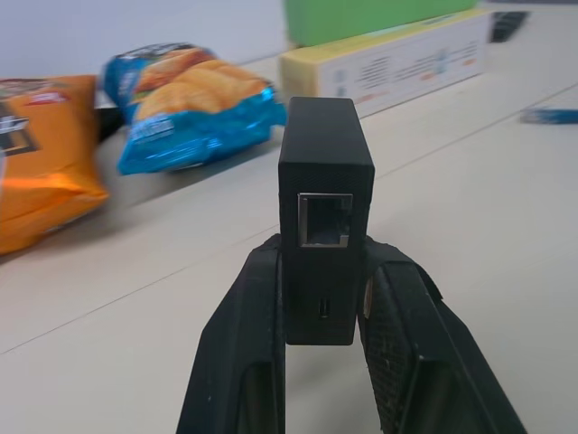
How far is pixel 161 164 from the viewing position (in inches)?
9.65

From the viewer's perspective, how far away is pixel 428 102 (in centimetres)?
33.1

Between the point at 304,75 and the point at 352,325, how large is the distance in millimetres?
252

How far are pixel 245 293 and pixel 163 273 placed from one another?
14.6 centimetres

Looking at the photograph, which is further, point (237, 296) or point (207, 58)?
point (207, 58)

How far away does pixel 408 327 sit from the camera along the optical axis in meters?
0.062

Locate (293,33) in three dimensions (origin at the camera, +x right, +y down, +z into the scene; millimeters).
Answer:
(5, -181, 346)

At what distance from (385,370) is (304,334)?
0.095ft

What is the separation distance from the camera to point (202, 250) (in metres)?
0.212

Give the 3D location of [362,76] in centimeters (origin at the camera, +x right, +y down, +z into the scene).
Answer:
(6.2, -11.9, 29.8)

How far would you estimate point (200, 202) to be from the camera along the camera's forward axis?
0.827ft

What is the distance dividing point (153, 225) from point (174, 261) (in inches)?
1.78

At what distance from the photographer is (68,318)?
0.599ft

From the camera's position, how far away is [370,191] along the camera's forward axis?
76 mm

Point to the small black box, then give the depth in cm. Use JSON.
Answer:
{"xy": [326, 182], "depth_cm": 7.5}

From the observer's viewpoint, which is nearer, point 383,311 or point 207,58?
point 383,311

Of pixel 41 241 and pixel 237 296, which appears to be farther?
pixel 41 241

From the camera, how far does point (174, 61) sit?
0.912 feet
